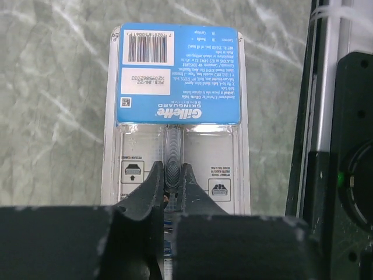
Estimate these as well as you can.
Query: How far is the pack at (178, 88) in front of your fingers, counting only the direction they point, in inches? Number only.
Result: 1.5
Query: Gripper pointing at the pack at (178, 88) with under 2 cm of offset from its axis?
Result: Nope.
